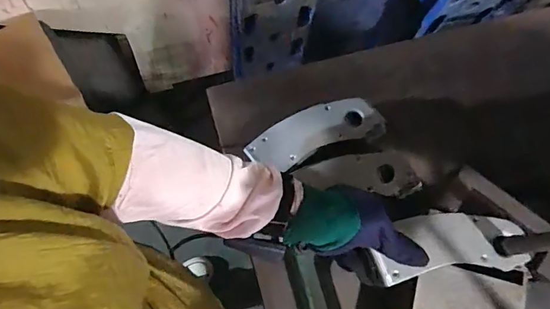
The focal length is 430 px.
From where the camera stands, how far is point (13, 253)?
203 mm

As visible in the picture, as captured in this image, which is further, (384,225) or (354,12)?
(354,12)

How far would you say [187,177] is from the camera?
38.2cm

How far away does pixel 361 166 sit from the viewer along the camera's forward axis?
1.873 ft

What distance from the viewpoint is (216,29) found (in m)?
1.104

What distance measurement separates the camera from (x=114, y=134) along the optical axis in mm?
335

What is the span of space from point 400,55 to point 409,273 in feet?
1.254

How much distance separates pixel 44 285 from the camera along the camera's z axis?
21.6 centimetres

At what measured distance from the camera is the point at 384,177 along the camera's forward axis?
0.570 meters

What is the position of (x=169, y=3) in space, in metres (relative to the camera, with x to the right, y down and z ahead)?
(-0.243, -0.348, 0.978)

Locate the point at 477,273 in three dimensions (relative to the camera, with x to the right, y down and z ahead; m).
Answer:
(0.218, 0.129, 0.476)

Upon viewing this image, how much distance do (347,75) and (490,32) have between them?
0.817 ft

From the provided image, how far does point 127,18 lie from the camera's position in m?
0.955

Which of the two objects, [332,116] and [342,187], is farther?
[332,116]

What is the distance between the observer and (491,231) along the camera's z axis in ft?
1.610

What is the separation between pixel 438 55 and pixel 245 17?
1.117ft

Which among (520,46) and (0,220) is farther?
(520,46)

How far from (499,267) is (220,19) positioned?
0.847m

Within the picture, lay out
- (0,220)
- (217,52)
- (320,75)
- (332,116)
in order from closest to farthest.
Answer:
(0,220), (332,116), (320,75), (217,52)

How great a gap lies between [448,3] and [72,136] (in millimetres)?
826

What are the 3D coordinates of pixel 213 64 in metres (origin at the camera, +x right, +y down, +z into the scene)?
(-0.182, -0.263, 1.247)

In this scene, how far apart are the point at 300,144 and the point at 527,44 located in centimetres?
44.3

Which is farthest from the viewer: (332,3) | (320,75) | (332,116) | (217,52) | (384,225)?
(217,52)
